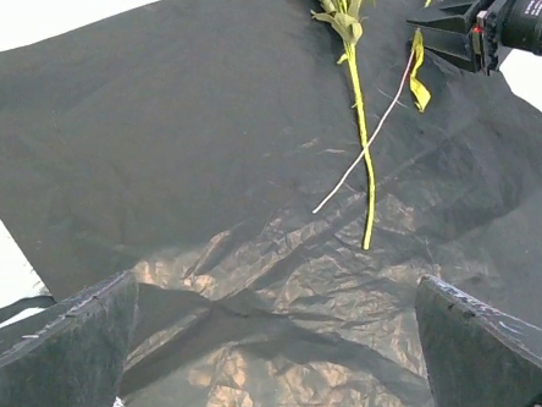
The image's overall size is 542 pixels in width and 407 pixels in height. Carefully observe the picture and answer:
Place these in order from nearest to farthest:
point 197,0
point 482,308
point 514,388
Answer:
1. point 514,388
2. point 482,308
3. point 197,0

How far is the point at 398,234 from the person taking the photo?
1.489 feet

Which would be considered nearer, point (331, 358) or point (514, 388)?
point (514, 388)

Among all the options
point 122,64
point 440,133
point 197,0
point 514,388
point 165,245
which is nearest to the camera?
point 514,388

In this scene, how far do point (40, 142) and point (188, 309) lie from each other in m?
0.17

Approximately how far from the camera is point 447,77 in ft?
1.82

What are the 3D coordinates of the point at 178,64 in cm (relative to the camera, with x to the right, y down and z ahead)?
(-8.5, -12.8, 44.5)

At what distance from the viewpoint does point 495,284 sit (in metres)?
0.47

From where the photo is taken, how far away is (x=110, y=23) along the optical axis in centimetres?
43.8

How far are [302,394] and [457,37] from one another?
1.323 feet

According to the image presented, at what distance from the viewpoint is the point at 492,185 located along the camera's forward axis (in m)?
0.52

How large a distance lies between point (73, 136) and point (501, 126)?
0.46 meters

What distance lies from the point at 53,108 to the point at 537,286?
49.4 cm

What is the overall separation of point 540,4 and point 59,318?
1.667ft

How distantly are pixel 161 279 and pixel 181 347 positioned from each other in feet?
0.17

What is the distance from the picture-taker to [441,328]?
0.12 m

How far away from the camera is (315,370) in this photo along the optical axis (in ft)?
1.24

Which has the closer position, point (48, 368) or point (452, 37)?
point (48, 368)

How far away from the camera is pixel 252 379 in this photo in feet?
1.17

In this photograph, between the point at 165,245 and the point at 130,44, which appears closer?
the point at 165,245

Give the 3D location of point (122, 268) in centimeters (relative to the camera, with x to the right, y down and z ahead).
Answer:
(-11.0, 4.8, 35.2)

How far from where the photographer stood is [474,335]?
0.10 metres

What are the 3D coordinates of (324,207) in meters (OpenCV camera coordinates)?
(0.049, 0.004, 0.438)
